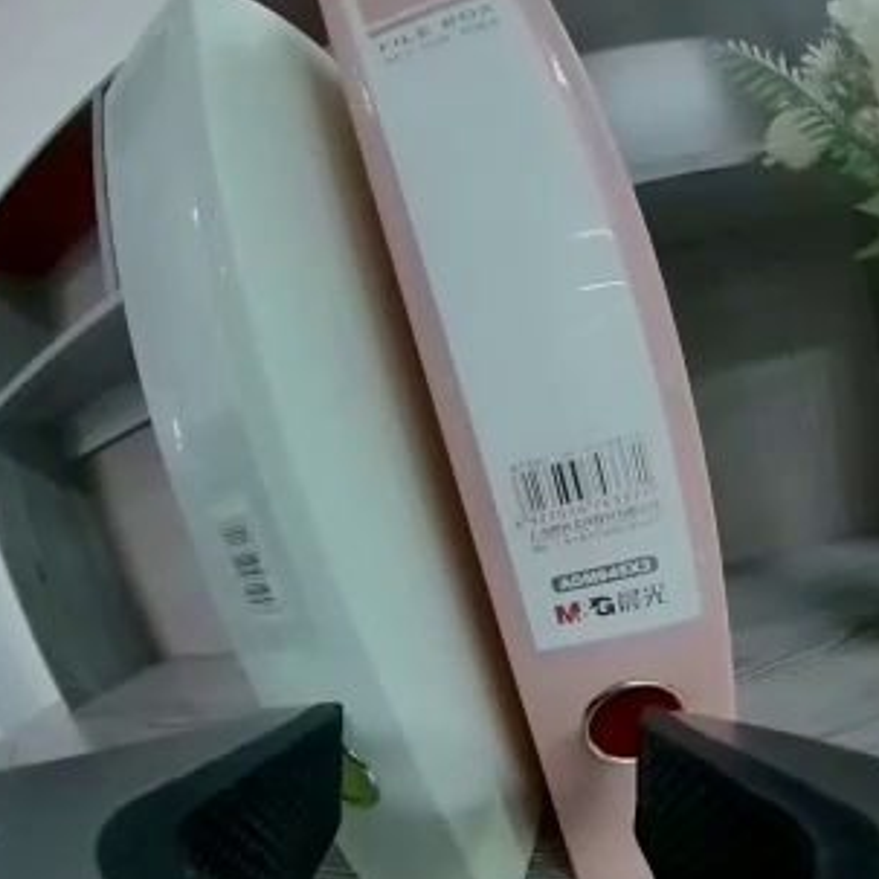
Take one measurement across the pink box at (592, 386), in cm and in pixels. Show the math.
Physical span ~ 5.7 cm
Endpoints: (441, 431), (683, 360)
Apparent span = sqrt((683 - 441)**2 + (431 - 360)**2) = 252 px
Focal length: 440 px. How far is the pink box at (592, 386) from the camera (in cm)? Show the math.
Depth = focal length * physical span / apparent span = 440 * 5.7 / 252 = 10.0 cm
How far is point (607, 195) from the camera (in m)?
0.082
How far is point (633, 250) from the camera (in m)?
0.084
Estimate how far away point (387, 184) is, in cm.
9.0
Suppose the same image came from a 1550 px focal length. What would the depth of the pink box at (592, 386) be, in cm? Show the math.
Depth = focal length * physical span / apparent span = 1550 * 5.7 / 252 = 35.1 cm
